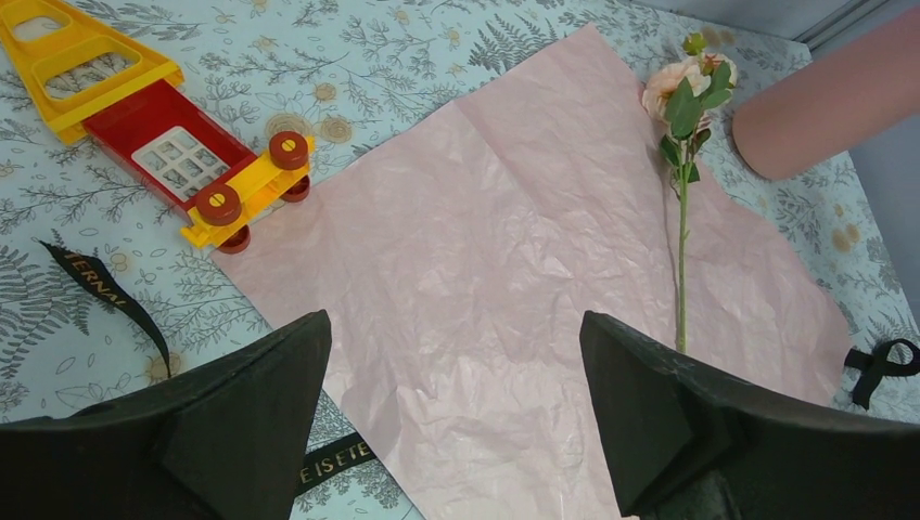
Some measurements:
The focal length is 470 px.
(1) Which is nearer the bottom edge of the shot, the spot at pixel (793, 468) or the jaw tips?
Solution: The spot at pixel (793, 468)
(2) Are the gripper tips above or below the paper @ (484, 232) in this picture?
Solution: Below
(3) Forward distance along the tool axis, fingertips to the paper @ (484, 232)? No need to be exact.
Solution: About 23 cm
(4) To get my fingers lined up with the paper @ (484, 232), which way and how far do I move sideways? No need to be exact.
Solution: Right by 2 cm
